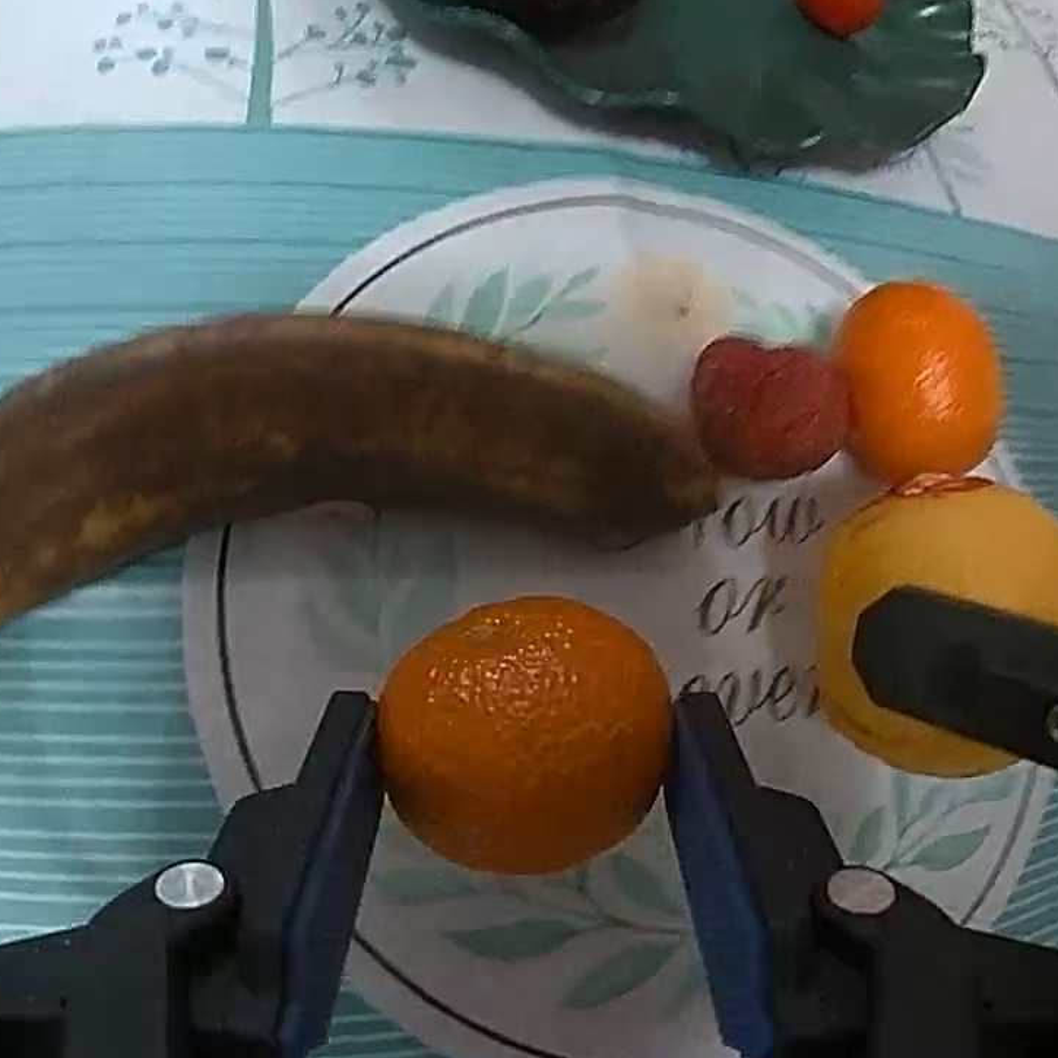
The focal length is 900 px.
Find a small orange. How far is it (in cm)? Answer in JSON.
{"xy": [528, 713], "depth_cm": 10.5}
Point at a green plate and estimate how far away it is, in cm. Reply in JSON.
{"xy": [715, 47], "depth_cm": 24.0}
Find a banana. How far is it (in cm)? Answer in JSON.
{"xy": [146, 443], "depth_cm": 13.0}
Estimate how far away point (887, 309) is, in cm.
17.6
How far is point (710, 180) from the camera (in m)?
0.224
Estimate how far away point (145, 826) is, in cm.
13.7
